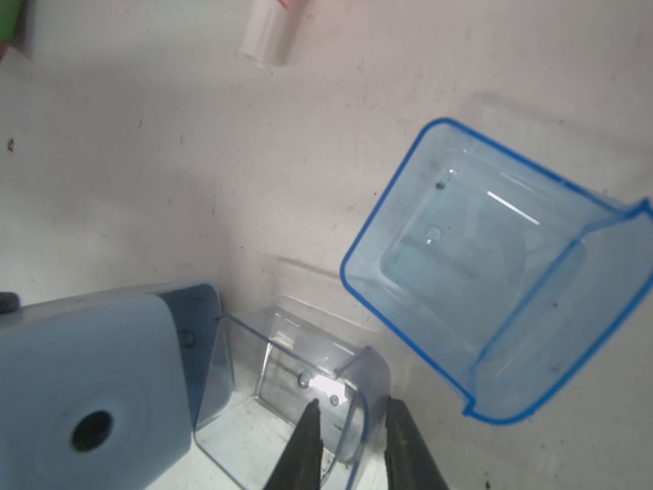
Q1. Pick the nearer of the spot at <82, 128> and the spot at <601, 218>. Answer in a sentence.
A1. The spot at <601, 218> is in front.

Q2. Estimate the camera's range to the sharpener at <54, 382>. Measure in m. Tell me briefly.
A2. Roughly 0.077 m from the viewpoint.

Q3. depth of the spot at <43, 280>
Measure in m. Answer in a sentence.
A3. The camera is 0.190 m from the spot at <43, 280>.

